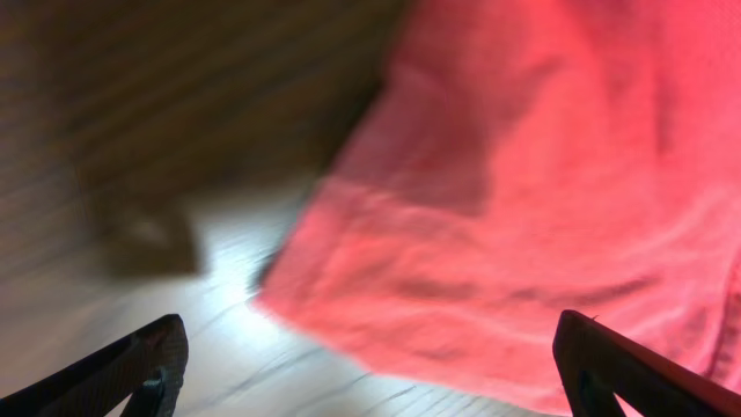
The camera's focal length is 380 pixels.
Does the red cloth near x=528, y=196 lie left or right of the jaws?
right
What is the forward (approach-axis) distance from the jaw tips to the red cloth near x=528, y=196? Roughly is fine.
2 inches
